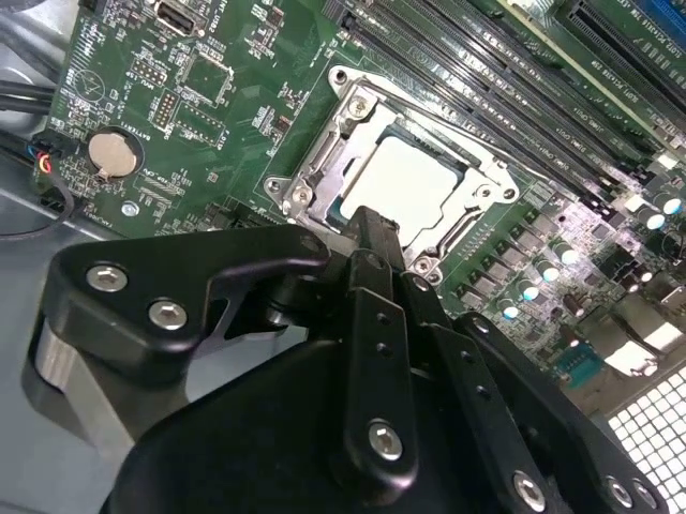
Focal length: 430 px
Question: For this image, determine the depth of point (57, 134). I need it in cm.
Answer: 18.2 centimeters, roughly.

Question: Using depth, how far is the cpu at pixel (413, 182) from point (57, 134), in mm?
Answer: Around 157 millimeters.

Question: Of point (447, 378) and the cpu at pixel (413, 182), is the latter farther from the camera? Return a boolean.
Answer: true

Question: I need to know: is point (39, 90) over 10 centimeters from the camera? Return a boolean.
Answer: true

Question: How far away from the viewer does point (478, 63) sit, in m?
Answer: About 0.169 meters.

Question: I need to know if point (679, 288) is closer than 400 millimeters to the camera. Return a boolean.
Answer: true

